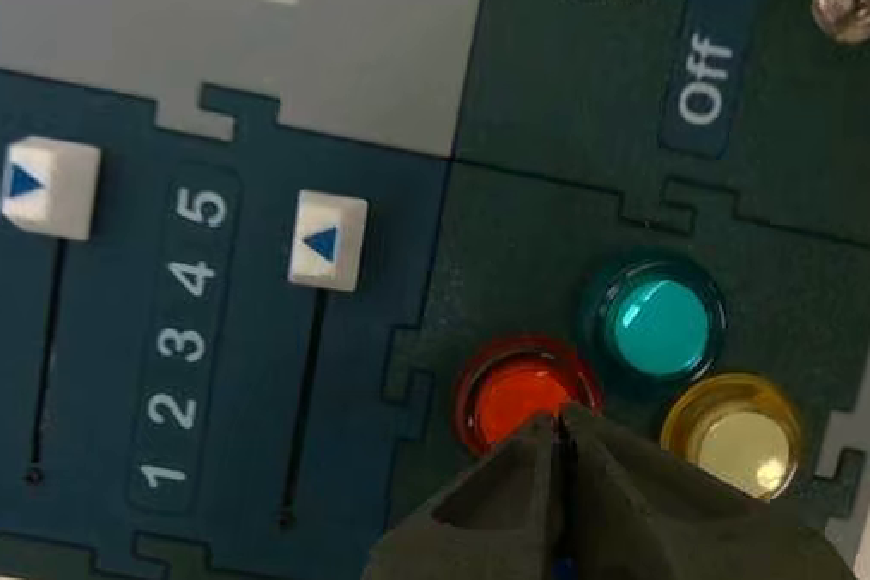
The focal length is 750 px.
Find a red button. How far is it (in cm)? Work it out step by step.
Pixel: (513, 388)
Opposite edges: (453, 411), (582, 360)
Apparent size = √((582 - 453)² + (411 - 360)²) = 139 px
Real size ≈ 3.0 cm
Distance = focal length × real size / apparent size = 750 × 3.0 / 139 = 16.2 cm
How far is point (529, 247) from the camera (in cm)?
15.9
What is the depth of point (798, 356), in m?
0.165
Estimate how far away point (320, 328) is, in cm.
16.0
